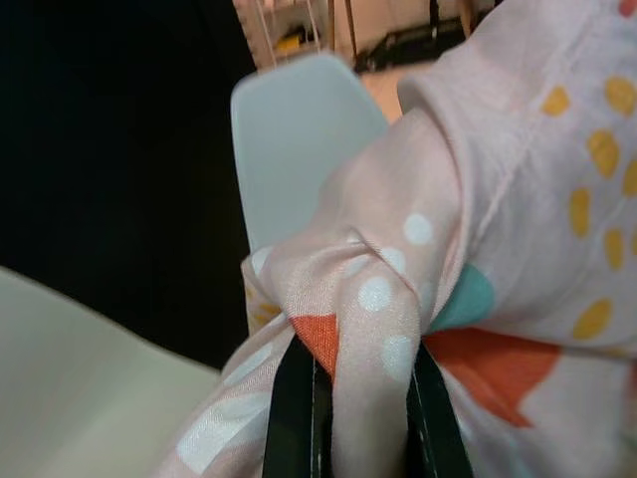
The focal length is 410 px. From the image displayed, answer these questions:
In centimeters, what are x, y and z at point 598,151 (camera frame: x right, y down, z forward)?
(7.2, -2.3, 10.6)

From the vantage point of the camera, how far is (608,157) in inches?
4.23

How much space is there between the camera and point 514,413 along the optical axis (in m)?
0.110

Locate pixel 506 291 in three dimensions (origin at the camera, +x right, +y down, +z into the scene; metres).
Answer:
(0.044, 0.012, 0.098)

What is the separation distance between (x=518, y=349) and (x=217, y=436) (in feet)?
0.276

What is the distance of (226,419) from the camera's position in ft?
0.311

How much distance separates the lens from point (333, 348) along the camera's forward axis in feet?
0.239

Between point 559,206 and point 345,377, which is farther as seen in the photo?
point 559,206

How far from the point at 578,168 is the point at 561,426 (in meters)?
0.068

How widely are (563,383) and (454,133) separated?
0.251 feet

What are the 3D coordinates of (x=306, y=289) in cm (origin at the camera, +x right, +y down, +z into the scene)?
(-0.3, 1.0, 8.3)

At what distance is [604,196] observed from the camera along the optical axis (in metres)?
0.106

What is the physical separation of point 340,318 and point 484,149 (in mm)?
61

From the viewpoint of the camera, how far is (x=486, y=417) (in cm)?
10.9

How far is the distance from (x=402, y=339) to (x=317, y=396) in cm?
1.8

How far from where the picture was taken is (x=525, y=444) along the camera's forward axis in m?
0.107

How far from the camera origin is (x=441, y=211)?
0.303 ft

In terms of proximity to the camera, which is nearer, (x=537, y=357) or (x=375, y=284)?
(x=375, y=284)

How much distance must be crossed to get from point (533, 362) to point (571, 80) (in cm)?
8.0

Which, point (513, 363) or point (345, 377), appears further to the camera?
point (513, 363)

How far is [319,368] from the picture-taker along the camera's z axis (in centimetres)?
7.6
